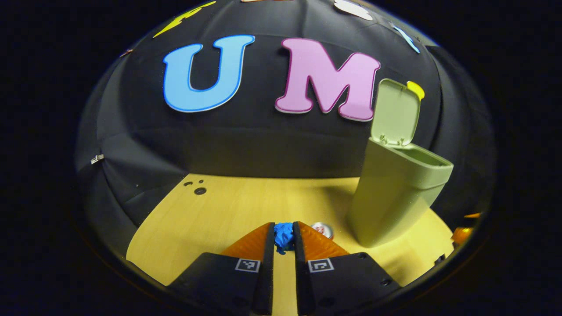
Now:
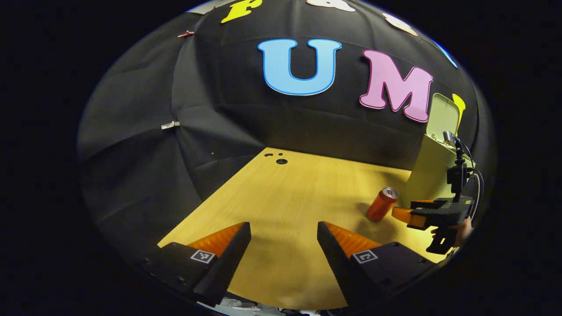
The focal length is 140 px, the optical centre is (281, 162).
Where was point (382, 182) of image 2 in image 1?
[322, 200]
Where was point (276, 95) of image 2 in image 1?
[177, 115]
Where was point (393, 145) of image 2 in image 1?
[331, 154]
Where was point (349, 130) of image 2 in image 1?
[268, 144]
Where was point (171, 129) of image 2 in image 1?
[98, 163]
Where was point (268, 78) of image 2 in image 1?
[167, 95]
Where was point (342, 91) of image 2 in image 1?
[255, 98]
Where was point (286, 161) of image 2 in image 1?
[205, 190]
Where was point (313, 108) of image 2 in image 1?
[219, 123]
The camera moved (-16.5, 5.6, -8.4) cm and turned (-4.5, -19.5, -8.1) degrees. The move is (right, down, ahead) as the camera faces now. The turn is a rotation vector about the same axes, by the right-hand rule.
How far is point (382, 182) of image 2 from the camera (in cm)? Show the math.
Match in image 1: (322, 200)
Lens distortion: too large to triangulate
Estimated depth ≈ 51.0 cm
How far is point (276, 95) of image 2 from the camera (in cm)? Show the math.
Match in image 1: (177, 115)
Lens distortion: too large to triangulate
Estimated depth ≈ 53.7 cm
